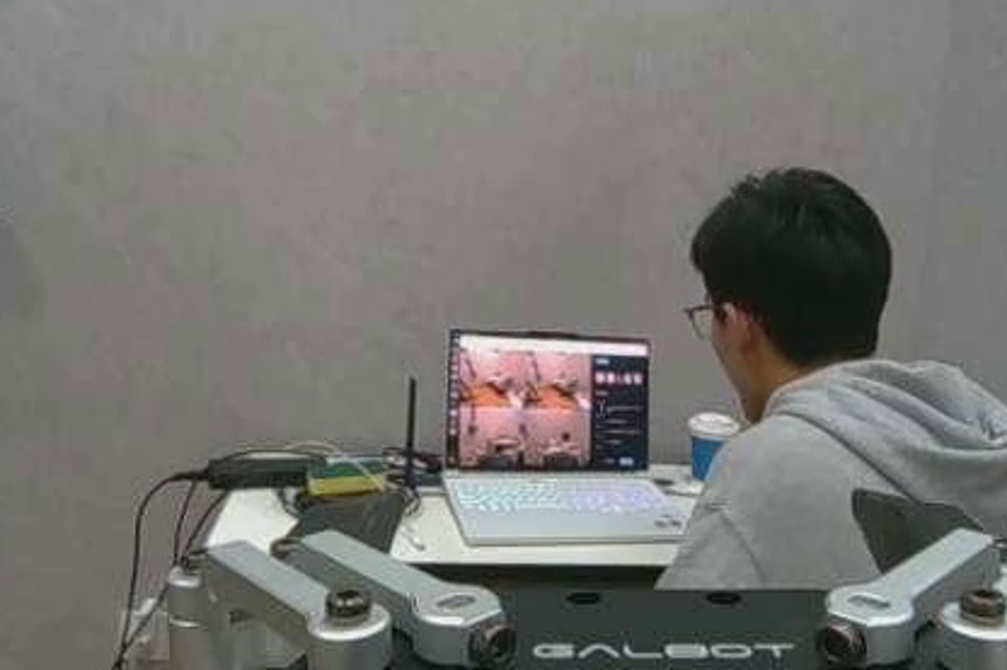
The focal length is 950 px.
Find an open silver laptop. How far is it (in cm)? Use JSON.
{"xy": [550, 441], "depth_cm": 156.9}
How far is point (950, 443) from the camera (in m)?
0.835
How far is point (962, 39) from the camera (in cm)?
180.7
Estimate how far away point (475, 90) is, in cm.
169.4
